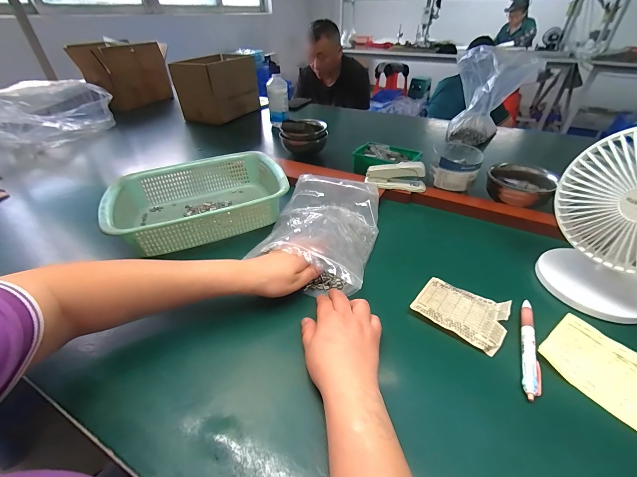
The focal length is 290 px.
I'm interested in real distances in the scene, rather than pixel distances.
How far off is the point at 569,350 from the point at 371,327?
0.781 feet

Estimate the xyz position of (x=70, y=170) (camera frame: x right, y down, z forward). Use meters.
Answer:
(-0.808, -0.222, 0.957)

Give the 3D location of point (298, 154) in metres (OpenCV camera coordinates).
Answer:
(-0.058, -0.239, 0.841)

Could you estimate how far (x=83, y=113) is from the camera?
97.1 centimetres

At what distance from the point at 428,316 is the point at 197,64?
1.071 meters

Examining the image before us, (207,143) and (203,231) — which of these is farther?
(207,143)

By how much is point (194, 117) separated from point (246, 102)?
0.208 metres

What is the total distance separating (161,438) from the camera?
27.1cm

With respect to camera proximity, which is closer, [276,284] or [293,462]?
[293,462]

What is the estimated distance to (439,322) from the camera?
373 mm

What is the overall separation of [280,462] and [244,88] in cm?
119.3

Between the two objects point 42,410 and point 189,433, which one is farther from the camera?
point 42,410

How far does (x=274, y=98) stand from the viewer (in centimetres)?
100.8

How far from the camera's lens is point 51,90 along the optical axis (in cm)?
104.1

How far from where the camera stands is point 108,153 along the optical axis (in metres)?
1.018

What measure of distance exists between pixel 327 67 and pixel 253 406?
68.50 inches

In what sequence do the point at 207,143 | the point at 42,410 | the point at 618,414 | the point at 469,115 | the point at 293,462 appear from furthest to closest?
the point at 207,143
the point at 469,115
the point at 42,410
the point at 618,414
the point at 293,462

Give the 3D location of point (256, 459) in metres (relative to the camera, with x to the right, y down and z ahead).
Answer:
(-0.055, 0.198, 0.263)

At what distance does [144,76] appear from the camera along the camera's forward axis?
4.296 ft

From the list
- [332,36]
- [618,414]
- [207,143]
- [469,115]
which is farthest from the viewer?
[332,36]

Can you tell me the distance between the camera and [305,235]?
443 mm

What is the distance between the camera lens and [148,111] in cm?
130.8

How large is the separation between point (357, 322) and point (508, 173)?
1.727ft
